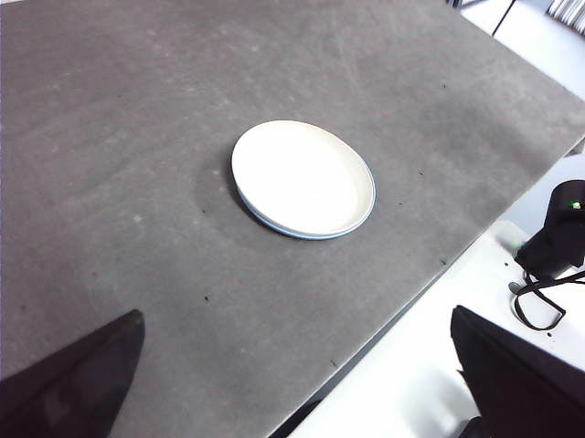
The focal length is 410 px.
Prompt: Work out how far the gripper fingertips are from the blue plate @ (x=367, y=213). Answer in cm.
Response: 44.5

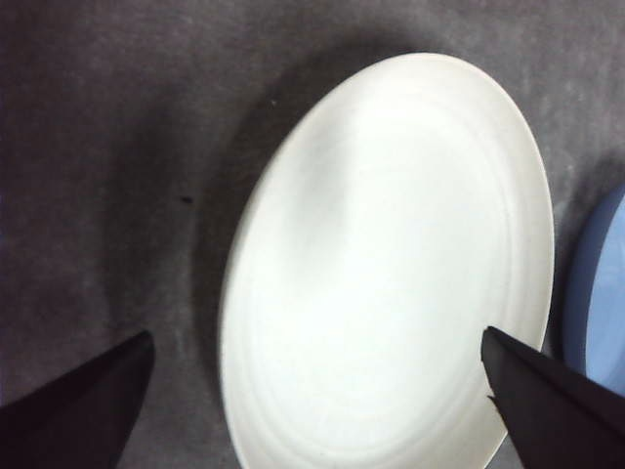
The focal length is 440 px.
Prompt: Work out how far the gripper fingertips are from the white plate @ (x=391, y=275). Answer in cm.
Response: 8.9

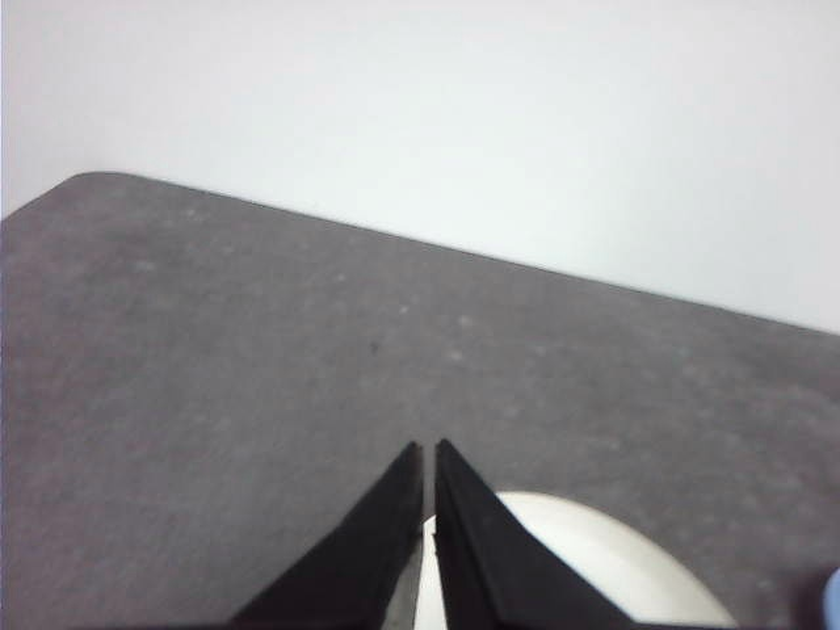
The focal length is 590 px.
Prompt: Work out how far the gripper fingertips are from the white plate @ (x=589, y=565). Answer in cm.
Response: 28.5

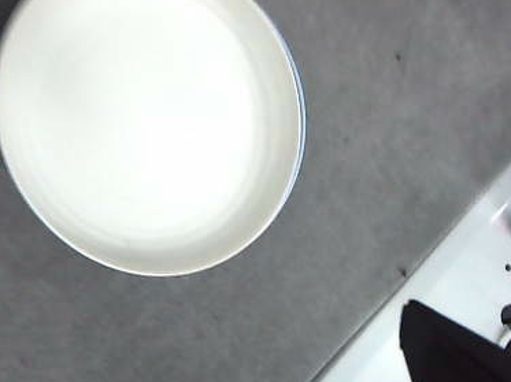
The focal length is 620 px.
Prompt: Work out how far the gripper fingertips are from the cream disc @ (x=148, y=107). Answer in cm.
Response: 29.2

